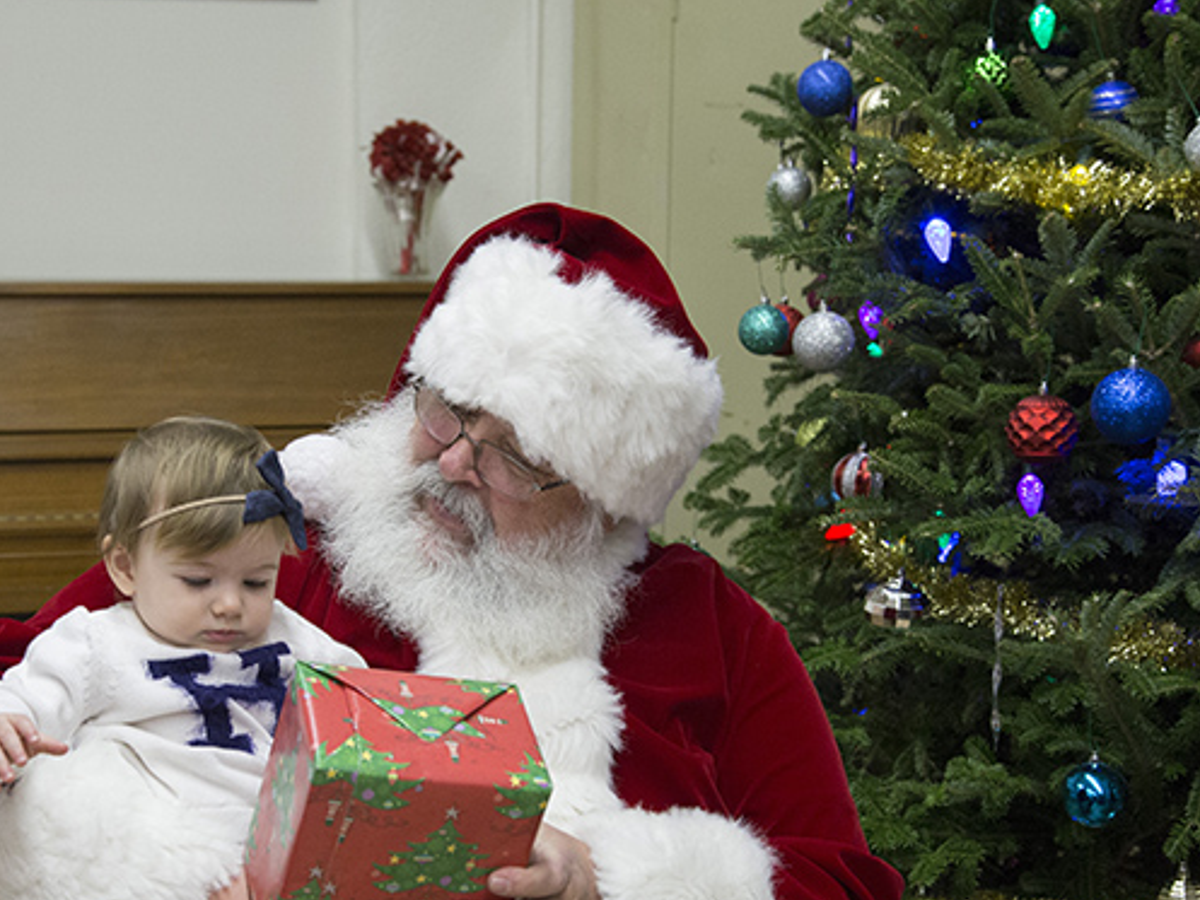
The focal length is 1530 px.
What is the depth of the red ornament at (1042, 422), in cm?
206.6
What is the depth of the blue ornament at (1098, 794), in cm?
206.6
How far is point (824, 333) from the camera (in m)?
2.348
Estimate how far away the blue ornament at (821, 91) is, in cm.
239.6
